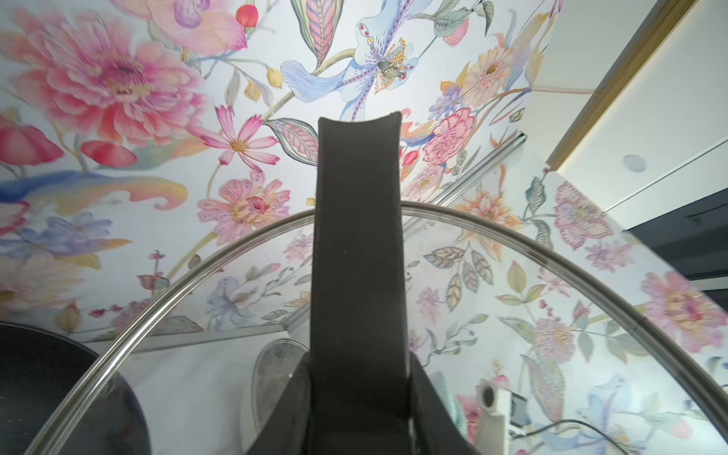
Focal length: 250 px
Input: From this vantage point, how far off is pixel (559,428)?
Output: Approximately 0.61 meters
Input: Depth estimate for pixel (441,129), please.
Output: Approximately 0.55 meters
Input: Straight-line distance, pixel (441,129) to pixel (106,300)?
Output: Approximately 0.64 meters
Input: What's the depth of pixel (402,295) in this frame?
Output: Approximately 0.08 meters
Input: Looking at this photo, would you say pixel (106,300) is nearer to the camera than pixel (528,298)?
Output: Yes
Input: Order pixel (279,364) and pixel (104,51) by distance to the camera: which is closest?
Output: Pixel (104,51)
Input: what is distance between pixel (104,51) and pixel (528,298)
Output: Approximately 0.88 meters
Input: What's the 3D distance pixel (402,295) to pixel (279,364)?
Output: Approximately 0.60 meters
